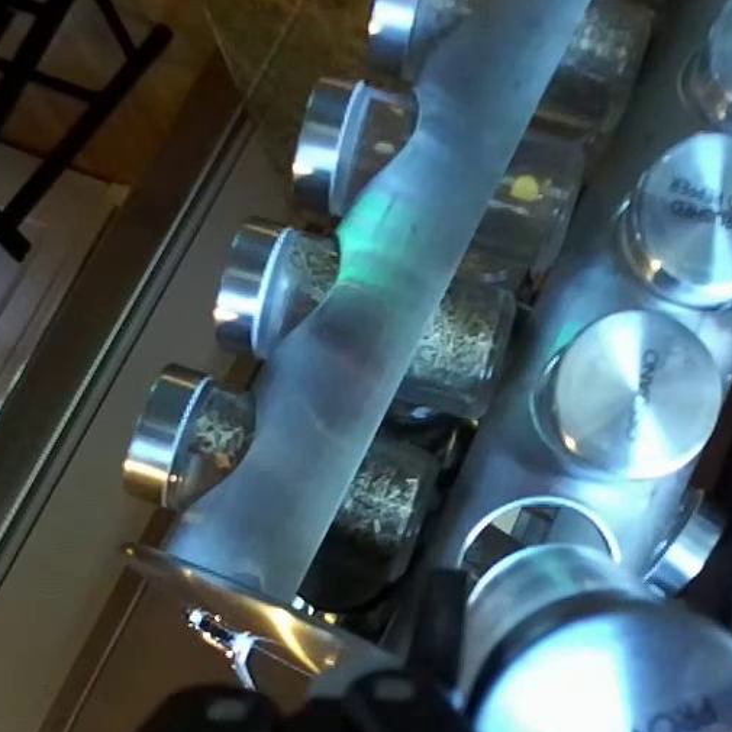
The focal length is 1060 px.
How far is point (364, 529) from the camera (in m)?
0.324
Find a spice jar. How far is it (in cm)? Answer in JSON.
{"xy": [286, 260], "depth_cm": 33.2}
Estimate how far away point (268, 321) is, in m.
0.335
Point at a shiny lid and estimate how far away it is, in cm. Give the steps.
Pixel: (626, 393)
Opposite edges: (557, 356), (710, 433)
Apparent span = √((710 − 557)² + (433 − 356)²) = 171 px
True span ≈ 4.6 cm
Distance from the camera = focal length × true span / apparent span = 1060 × 4.6 / 171 = 28.5 cm
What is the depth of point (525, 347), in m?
0.332
